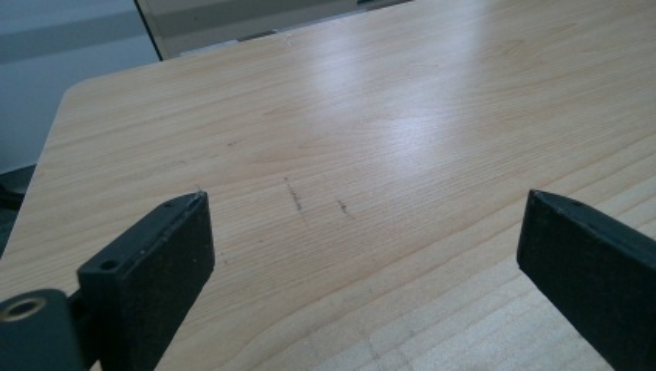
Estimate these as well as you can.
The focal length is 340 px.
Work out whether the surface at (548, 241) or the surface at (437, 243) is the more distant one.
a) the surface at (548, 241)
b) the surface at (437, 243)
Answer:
b)
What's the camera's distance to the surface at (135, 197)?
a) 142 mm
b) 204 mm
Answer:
b)
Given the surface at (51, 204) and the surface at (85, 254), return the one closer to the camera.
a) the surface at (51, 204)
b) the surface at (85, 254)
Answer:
b)
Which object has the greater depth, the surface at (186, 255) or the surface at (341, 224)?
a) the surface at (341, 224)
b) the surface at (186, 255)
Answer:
a)
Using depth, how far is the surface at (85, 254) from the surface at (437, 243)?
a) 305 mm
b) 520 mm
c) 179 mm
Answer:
c)
